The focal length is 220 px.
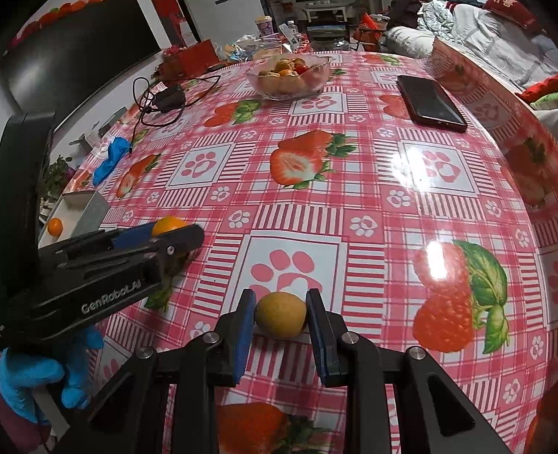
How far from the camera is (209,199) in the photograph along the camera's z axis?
200mm

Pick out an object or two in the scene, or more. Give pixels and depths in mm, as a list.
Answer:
- small tan round fruit [281, 316]: 99 mm

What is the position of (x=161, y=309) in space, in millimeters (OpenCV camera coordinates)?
(-92, 63, 147)

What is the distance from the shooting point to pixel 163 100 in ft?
1.259

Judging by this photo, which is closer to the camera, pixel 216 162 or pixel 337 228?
pixel 337 228

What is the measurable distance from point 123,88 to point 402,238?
2.689 metres

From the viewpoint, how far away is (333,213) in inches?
6.32

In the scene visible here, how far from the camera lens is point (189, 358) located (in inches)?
2.37

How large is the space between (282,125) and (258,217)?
5.28 inches

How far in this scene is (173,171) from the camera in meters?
0.247

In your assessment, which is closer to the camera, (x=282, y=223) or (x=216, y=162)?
(x=282, y=223)

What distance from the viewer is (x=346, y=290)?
127 mm

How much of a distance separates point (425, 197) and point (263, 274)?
13.9 cm

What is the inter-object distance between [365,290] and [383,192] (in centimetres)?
8.1

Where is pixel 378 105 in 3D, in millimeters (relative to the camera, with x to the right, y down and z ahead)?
(126, -157, 236)

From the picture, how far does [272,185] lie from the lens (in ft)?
0.621

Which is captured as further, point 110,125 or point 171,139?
point 110,125

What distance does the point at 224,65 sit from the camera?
67.3cm
